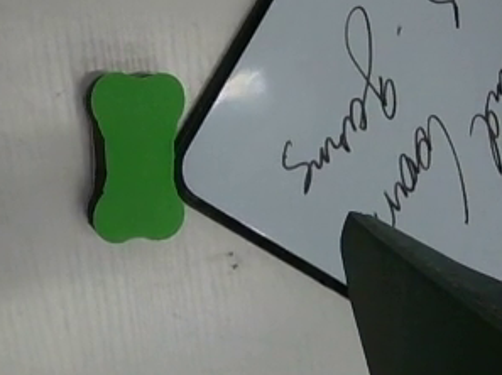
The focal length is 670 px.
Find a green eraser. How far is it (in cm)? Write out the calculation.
Location: (137, 108)
Endpoints: (136, 76), (136, 237)
Size in the image = 237 - 76 = 161 px
Real size ~ 6.8 cm
Depth = focal length * real size / size in the image = 670 * 6.8 / 161 = 28.3 cm
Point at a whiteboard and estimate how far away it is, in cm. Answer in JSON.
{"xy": [418, 73], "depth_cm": 33.0}
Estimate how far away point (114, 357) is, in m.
0.298
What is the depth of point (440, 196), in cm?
34.0
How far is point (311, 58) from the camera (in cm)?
31.2
